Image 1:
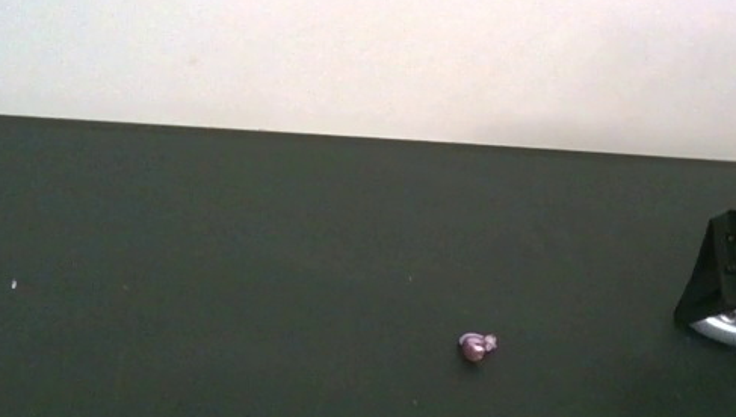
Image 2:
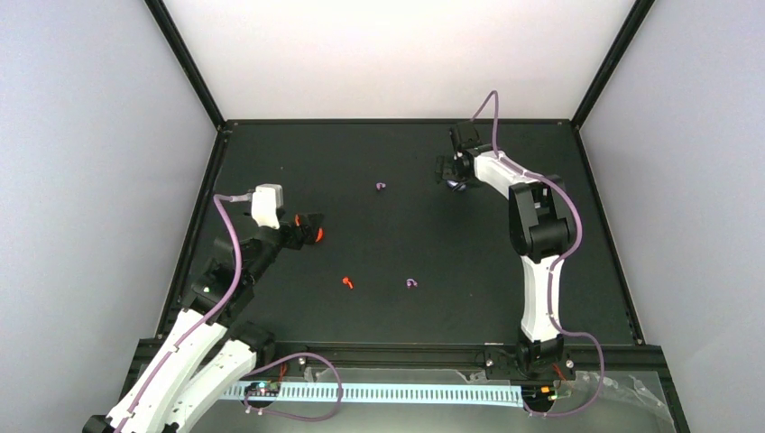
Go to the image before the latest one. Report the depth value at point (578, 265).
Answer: 55.7 cm
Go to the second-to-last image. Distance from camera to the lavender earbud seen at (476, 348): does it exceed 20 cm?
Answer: yes
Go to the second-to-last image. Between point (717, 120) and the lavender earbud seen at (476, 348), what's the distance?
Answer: 50.2 cm
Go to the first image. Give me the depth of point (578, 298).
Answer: 52.2 cm
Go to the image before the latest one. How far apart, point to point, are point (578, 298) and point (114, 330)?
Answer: 34.5 cm
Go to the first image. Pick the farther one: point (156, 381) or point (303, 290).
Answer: point (303, 290)
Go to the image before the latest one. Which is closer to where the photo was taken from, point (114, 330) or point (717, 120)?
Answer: point (114, 330)
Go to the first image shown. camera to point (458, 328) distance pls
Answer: 47.9 cm
